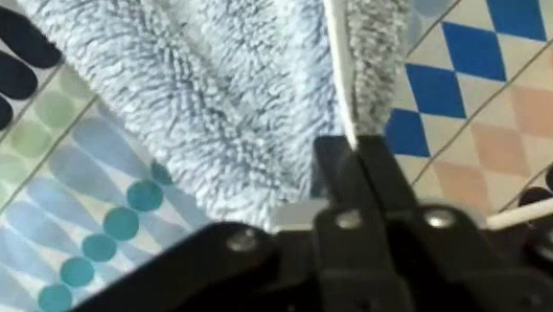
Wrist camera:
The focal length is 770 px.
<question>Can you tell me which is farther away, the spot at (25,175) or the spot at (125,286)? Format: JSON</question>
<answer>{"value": "spot at (25,175)"}</answer>
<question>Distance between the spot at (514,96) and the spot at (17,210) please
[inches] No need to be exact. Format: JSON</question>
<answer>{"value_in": 10}</answer>
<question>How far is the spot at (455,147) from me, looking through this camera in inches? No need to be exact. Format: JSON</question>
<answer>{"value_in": 15}</answer>
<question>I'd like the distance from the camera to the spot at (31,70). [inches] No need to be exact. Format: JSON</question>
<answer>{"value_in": 13}</answer>
